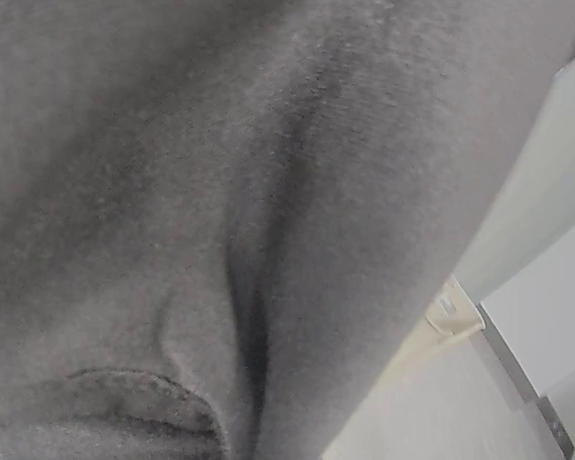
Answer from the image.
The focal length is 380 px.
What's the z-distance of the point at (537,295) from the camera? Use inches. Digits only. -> 80.7
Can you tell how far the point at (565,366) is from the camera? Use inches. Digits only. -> 72.7
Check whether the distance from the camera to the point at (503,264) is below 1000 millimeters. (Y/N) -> N
